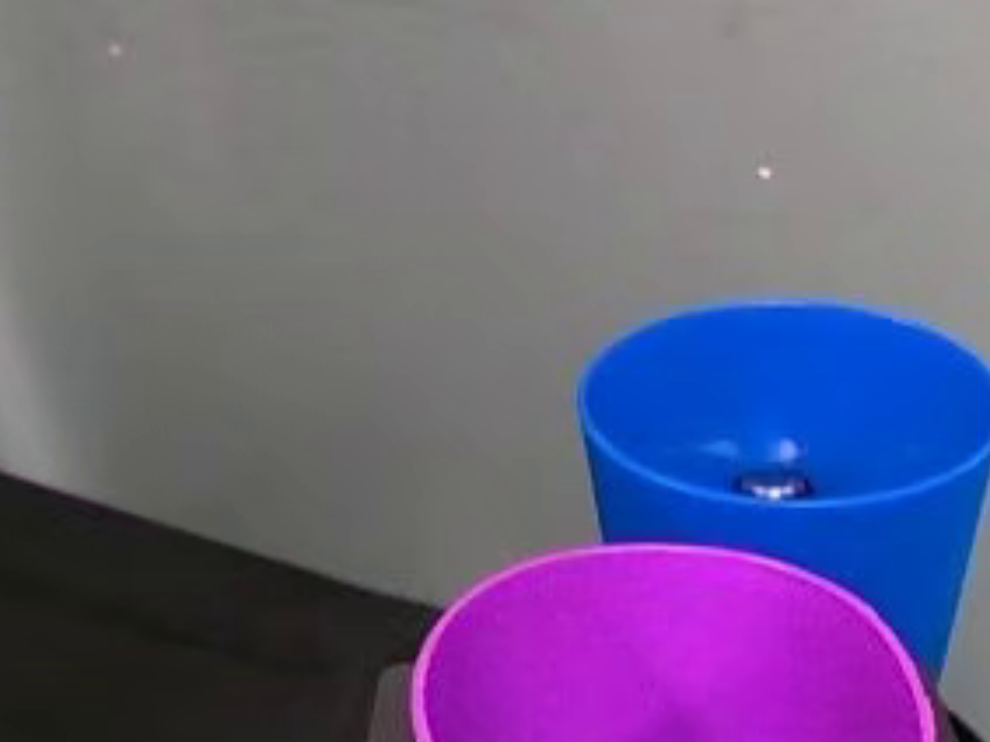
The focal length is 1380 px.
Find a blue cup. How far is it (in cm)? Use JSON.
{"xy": [809, 435], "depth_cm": 23.3}
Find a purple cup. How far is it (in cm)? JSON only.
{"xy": [676, 736], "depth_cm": 16.0}
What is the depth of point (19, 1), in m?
0.845
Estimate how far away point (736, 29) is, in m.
0.634
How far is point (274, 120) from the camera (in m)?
0.786
